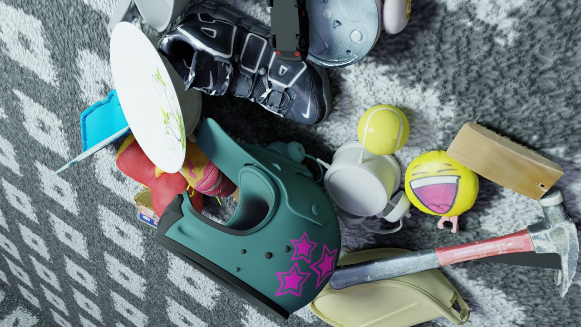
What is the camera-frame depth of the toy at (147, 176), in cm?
84.5
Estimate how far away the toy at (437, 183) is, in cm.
54.8
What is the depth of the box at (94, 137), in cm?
81.2
